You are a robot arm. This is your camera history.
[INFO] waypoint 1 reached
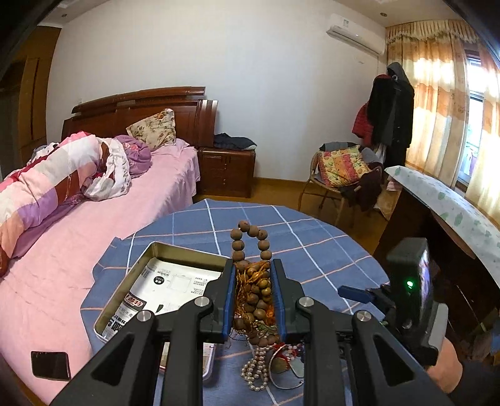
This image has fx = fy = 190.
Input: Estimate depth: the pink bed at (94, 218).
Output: 0.61 m
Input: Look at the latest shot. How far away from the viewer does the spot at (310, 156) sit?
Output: 2.22 m
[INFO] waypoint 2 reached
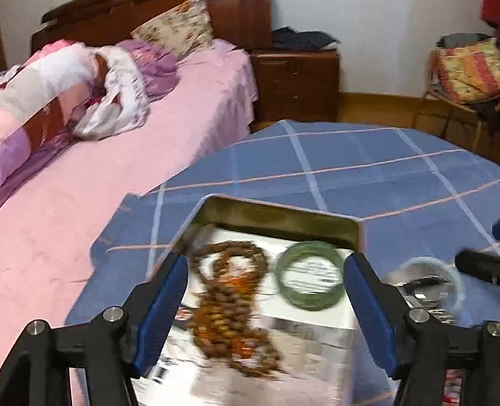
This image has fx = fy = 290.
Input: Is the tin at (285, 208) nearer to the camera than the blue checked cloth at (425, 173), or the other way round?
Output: the tin
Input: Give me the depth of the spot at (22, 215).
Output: 0.55 m
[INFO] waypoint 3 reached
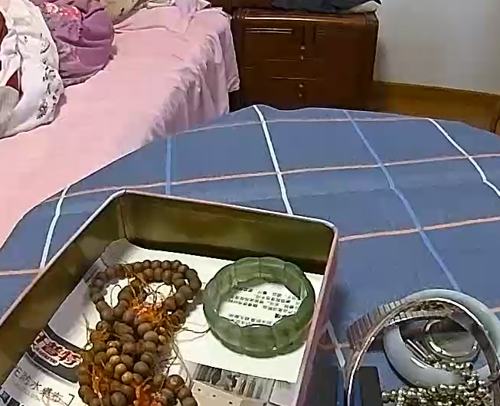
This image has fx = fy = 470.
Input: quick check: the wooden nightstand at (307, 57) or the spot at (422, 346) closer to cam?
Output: the spot at (422, 346)
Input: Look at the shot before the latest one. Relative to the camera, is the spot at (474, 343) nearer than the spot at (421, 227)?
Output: yes
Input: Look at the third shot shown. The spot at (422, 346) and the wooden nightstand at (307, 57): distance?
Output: 1.60 m
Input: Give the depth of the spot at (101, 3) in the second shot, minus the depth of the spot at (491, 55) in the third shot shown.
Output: -0.47 m
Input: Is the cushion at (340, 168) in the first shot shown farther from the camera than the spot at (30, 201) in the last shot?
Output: yes
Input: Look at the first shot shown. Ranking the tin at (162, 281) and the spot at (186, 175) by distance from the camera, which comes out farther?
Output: the spot at (186, 175)
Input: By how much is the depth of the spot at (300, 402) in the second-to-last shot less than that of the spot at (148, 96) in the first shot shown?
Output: 1.30 m
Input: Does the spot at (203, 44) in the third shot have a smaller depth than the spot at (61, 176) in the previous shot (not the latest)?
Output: no
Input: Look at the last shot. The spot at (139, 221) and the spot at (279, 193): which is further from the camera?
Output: the spot at (279, 193)
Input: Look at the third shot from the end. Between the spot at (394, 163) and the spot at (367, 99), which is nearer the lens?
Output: the spot at (394, 163)
